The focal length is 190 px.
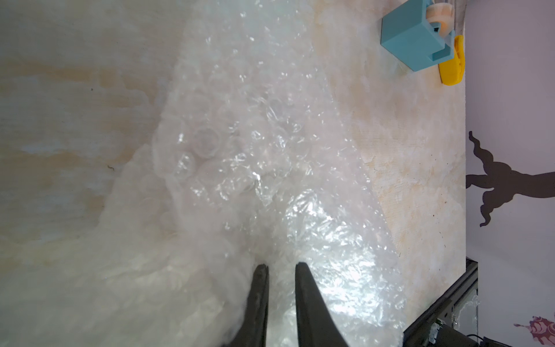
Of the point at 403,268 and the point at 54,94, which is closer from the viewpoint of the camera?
the point at 54,94

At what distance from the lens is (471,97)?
21.90 inches

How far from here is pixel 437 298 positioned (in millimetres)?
424

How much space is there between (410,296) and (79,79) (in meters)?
0.514

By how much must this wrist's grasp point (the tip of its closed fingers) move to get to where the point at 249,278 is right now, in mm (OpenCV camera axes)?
(-24, 37, 70)

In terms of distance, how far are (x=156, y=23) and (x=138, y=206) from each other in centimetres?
12.5

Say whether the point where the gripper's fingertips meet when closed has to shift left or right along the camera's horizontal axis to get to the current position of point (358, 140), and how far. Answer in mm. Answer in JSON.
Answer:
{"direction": "right", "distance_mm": 112}

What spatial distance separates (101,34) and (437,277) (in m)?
0.628

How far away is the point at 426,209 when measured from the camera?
390 mm

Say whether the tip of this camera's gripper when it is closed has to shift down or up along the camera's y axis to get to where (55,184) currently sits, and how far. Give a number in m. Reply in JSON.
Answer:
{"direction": "up", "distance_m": 0.042}

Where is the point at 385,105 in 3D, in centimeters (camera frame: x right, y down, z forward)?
(17.0, -9.3, 30.8)

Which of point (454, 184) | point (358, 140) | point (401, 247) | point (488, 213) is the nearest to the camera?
point (358, 140)

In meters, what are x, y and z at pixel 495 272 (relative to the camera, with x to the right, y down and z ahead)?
(0.604, 0.271, 0.536)

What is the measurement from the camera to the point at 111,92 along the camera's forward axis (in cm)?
12.8

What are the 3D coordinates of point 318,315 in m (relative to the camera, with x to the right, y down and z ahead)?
(0.013, 0.045, 0.064)

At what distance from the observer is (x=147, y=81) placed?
0.139m

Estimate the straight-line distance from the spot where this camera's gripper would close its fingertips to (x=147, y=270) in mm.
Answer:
106

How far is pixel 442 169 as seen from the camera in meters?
0.432

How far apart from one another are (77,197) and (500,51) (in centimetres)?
86.7

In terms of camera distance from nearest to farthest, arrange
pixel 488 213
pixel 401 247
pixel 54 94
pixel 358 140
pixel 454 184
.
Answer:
pixel 54 94 → pixel 358 140 → pixel 401 247 → pixel 454 184 → pixel 488 213

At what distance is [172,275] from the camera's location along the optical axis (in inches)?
5.75

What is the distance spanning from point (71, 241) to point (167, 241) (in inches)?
2.06

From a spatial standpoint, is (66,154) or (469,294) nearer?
(66,154)

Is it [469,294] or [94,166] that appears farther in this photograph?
[469,294]

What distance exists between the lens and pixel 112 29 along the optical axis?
12.8cm

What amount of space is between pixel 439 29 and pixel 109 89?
0.402 metres

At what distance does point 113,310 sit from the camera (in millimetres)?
131
